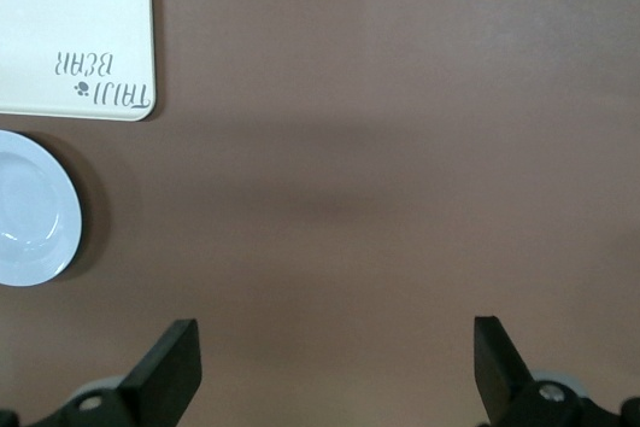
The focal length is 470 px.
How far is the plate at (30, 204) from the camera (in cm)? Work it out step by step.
Real size: about 20.0 cm
Edge pixels: (31, 141), (31, 285)
Size in the image = 285 - 141 = 144 px
Distance = focal length * real size / size in the image = 470 * 20.0 / 144 = 65.3 cm
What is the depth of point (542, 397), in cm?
10.3
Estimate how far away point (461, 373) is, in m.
0.614
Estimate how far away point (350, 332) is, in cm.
62.4
